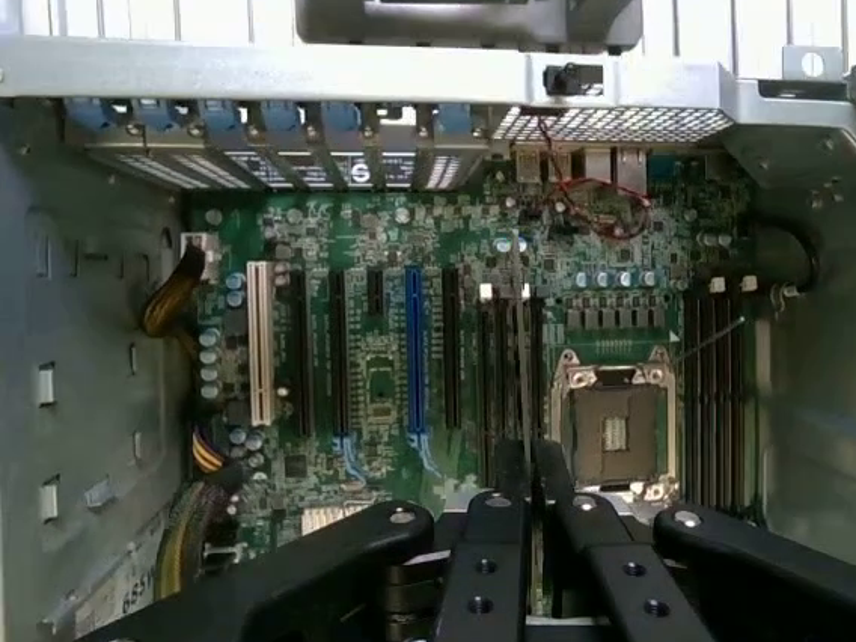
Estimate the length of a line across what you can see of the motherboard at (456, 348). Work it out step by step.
Actual size ≈ 27.8 cm
Endpoints: (197, 377), (682, 323)
Apparent size = √((682 - 197)² + (377 - 323)²) = 488 px
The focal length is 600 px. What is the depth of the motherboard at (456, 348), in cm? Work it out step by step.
Distance = focal length × actual size / apparent size = 600 × 27.8 / 488 = 34.2 cm
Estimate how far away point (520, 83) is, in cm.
18.8
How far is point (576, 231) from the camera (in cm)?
33.8
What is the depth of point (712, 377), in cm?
36.2
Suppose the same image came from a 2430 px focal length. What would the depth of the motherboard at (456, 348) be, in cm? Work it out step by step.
Distance = focal length × actual size / apparent size = 2430 × 27.8 / 488 = 138.4 cm
